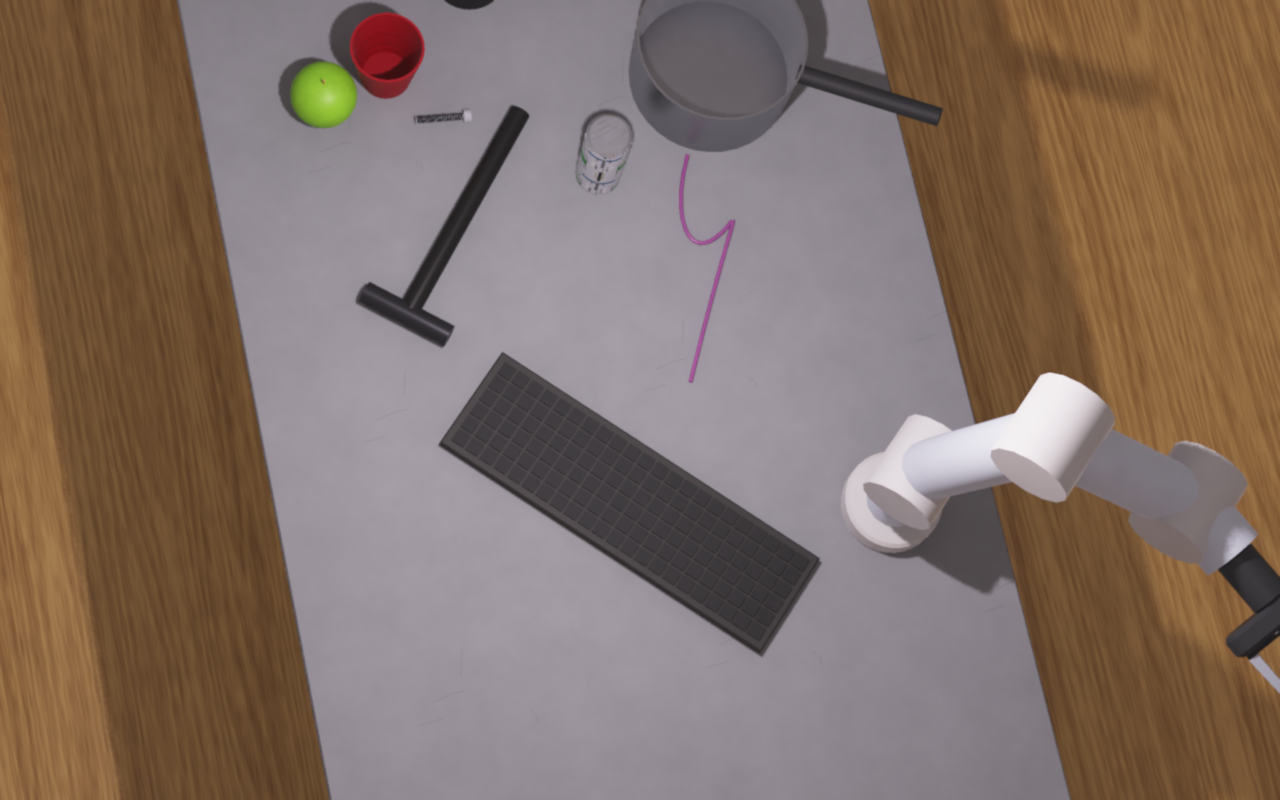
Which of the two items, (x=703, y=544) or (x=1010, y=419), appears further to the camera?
(x=703, y=544)

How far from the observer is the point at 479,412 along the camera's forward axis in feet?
10.265

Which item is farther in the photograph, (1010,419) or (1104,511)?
(1104,511)

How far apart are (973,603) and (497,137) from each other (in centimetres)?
77.2

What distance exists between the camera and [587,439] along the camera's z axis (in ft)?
10.285

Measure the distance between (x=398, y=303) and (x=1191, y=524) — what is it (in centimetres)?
93.9

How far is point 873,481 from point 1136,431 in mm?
1116

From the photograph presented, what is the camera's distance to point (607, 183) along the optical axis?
3191mm

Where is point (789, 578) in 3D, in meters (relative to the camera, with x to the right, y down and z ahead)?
(0.170, 0.203, 3.120)

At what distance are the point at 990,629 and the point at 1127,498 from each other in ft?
1.464

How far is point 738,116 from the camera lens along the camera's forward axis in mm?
3271

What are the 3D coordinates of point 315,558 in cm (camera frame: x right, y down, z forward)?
(-36.4, 17.8, 308.2)

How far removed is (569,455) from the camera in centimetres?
312.8

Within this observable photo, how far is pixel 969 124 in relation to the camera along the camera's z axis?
408.8 centimetres

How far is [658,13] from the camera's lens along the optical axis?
3280 millimetres

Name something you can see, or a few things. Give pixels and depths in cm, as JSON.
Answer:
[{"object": "keyboard", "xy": [630, 502], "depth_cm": 312.5}, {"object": "cup", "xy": [386, 53], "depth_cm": 324.1}]

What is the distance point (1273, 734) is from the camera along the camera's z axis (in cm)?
390.0
